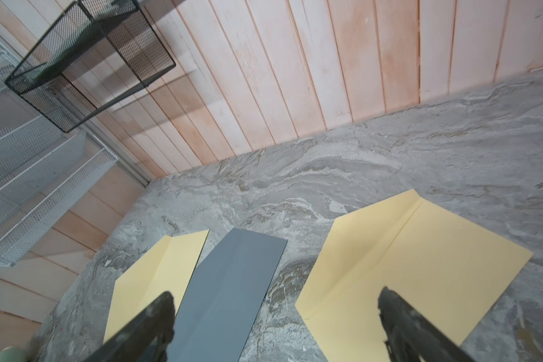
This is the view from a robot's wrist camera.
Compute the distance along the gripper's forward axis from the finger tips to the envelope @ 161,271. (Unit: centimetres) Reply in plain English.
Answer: The approach-axis offset between the TCP and the envelope @ 161,271 is 25.1 centimetres.
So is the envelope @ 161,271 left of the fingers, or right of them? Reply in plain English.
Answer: From the hand's current position, the envelope @ 161,271 is to the left.
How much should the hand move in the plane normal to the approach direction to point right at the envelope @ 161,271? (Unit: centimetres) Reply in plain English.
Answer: The in-plane displacement from the gripper axis to the envelope @ 161,271 amounts to 25.0 centimetres to the left and 26.1 centimetres down.
